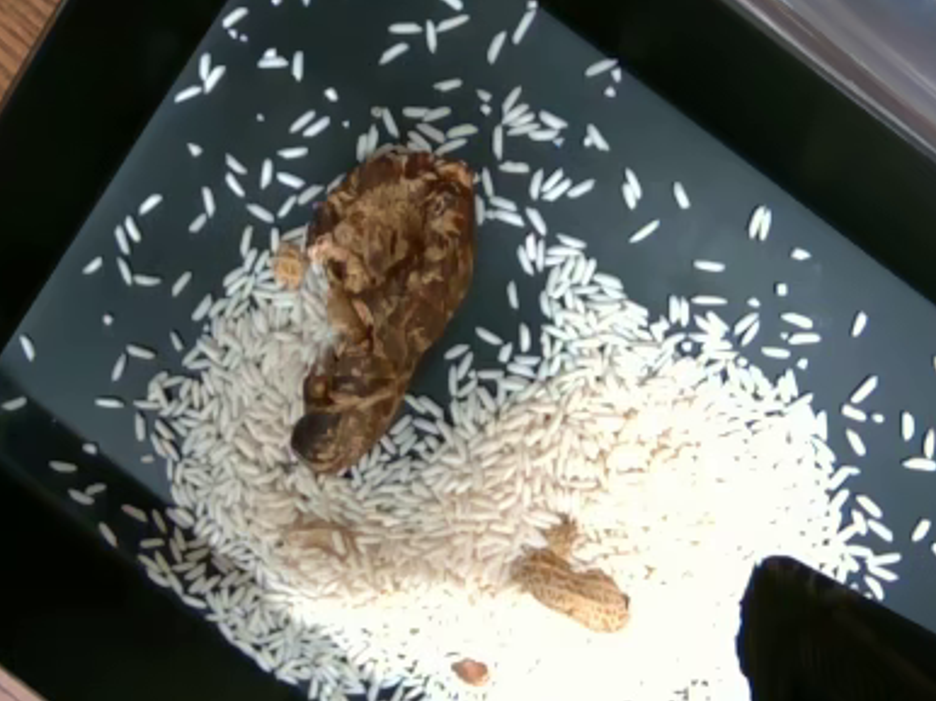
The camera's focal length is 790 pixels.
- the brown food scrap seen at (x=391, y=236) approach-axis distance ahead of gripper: 7.6 cm
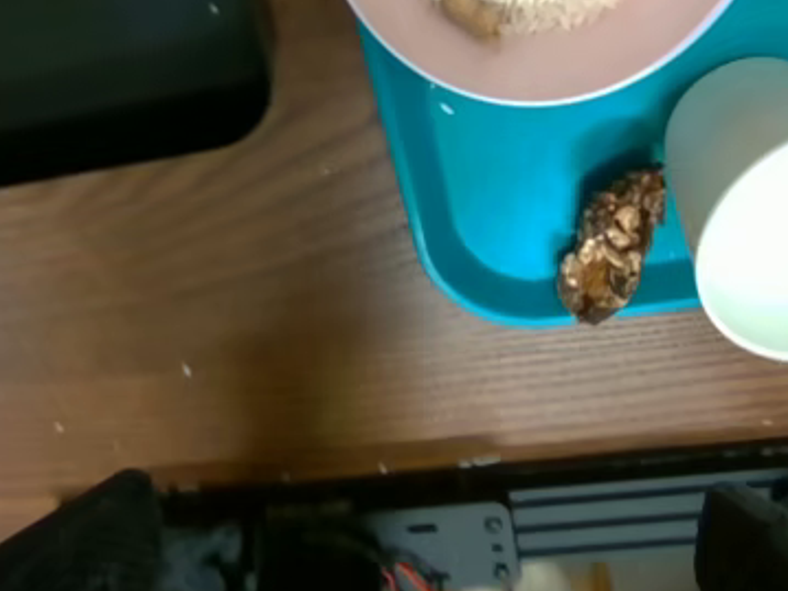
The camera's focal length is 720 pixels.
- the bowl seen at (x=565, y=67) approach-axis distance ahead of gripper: 15.1 cm
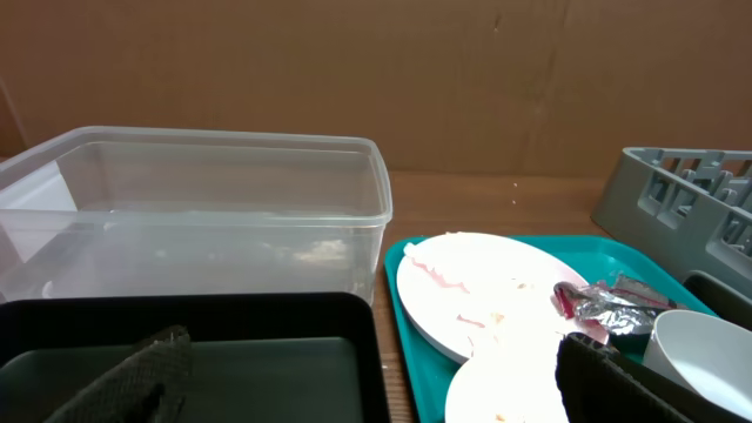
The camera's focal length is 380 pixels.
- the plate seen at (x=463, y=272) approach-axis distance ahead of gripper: 25.0 cm
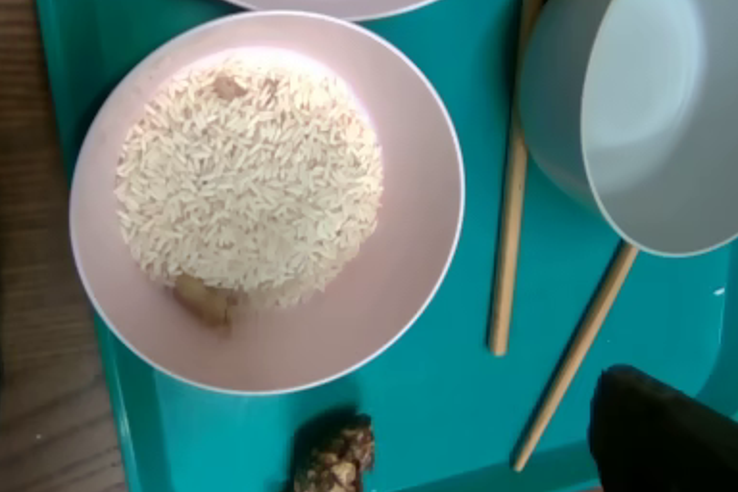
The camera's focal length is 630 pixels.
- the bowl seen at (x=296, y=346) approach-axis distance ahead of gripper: 9.4 cm
